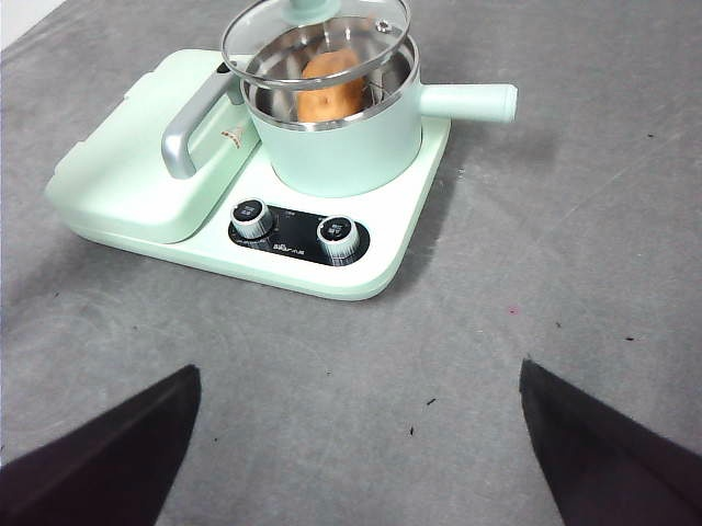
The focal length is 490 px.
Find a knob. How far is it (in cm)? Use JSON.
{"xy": [252, 218], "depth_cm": 42.8}
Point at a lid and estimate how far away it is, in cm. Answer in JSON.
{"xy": [283, 33], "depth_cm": 42.1}
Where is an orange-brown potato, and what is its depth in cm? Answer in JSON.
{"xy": [340, 101], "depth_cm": 42.2}
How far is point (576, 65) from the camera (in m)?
0.598
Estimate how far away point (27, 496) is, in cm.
7.0
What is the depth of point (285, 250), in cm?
42.6
